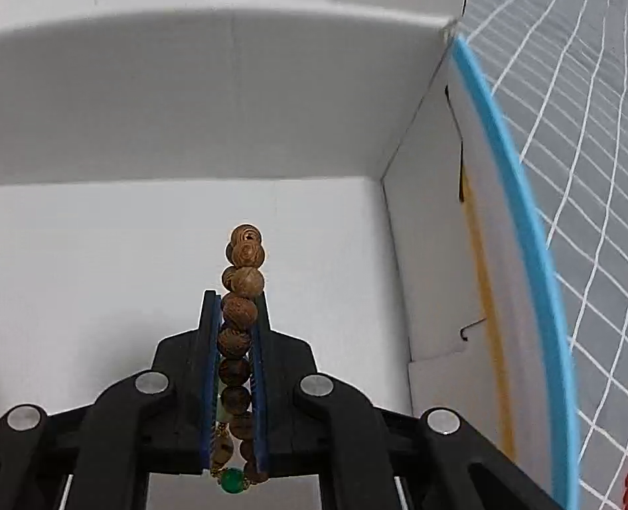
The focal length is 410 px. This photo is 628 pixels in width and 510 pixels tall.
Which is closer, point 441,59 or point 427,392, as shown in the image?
point 441,59

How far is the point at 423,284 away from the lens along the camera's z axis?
0.662 feet

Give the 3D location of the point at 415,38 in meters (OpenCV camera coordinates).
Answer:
(0.046, -0.088, 0.151)

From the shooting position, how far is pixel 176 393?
0.075 meters

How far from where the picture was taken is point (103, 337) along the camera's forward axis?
0.629ft

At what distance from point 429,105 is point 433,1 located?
0.051 meters

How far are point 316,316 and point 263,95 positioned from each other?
0.379 ft

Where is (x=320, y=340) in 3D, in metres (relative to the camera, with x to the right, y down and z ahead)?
(0.004, 0.045, 0.212)

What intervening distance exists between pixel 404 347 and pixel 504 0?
486 millimetres

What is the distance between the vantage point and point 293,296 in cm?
21.9

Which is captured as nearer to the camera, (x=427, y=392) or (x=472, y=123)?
(x=472, y=123)

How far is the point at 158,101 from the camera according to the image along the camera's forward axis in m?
0.167

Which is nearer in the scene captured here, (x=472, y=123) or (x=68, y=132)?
(x=472, y=123)

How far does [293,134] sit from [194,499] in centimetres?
19.4

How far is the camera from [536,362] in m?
0.113

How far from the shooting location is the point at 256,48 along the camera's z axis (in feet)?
0.487

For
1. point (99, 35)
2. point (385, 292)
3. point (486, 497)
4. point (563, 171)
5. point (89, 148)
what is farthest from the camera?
point (563, 171)

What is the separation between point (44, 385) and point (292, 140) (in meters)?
0.189

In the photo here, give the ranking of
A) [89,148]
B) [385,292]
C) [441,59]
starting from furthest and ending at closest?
1. [385,292]
2. [89,148]
3. [441,59]

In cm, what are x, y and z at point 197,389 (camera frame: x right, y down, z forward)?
(-2.2, 2.7, 7.6)

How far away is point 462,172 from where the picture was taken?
0.157 m

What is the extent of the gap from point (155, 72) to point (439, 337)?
0.174 meters

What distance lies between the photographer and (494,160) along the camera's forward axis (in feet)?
0.436
